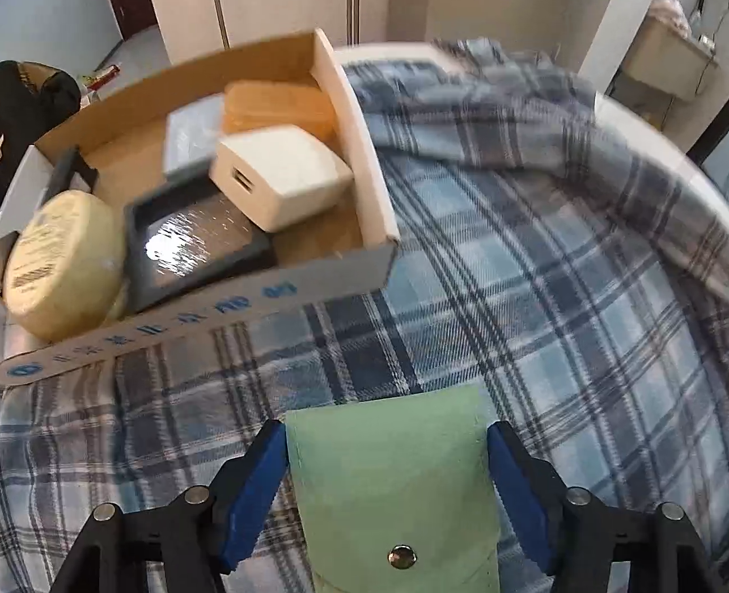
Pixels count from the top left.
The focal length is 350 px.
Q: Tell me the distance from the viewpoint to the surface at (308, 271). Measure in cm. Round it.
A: 12 cm
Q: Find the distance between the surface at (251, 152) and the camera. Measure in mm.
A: 131 mm
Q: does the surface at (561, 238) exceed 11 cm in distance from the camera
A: Yes
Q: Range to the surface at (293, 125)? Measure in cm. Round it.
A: 16 cm
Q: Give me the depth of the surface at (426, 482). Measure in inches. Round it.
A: 4 in
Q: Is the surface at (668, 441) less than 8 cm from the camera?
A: No
